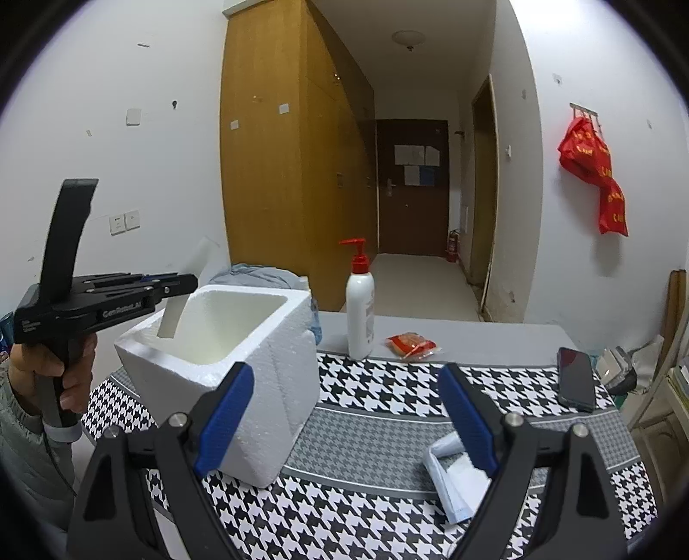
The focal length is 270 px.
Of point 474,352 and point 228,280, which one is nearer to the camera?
point 474,352

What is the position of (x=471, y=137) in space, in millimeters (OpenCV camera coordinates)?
(1387, -1701, 2277)

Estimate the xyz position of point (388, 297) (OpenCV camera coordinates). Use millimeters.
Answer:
(419, 44, 2512)

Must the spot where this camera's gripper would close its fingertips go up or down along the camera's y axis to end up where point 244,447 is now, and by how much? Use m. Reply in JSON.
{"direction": "down", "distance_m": 0.093}

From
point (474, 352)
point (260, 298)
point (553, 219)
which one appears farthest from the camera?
point (553, 219)

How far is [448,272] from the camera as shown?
10.253ft

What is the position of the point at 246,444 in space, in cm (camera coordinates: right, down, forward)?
(-8.3, 12.7, 18.4)

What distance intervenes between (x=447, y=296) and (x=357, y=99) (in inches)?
90.33

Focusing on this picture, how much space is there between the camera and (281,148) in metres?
1.32

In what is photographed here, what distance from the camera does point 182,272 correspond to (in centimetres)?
21.9

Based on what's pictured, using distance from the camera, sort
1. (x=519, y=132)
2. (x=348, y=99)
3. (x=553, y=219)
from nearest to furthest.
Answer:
1. (x=553, y=219)
2. (x=519, y=132)
3. (x=348, y=99)

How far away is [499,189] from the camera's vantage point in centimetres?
162.8

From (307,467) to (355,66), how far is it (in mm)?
3274

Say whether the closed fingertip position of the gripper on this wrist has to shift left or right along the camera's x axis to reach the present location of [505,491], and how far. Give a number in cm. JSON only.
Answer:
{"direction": "right", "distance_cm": 4.0}

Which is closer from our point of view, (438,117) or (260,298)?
(260,298)

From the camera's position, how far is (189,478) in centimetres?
4.8

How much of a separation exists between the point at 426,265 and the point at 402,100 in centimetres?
246.5

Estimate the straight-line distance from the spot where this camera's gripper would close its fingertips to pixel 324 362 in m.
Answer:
0.32

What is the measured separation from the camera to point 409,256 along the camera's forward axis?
381.3 centimetres

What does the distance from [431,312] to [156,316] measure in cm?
216.9

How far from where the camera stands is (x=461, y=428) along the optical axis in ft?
0.28

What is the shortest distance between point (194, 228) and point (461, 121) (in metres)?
3.38

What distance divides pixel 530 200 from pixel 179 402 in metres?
1.58

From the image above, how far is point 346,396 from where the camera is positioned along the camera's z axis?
364 mm

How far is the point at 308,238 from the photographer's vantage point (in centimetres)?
156.5

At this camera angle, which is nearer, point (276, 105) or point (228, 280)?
point (276, 105)

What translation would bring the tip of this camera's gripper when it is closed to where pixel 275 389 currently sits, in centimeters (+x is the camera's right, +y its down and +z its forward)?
(-6.7, 5.4, 10.3)
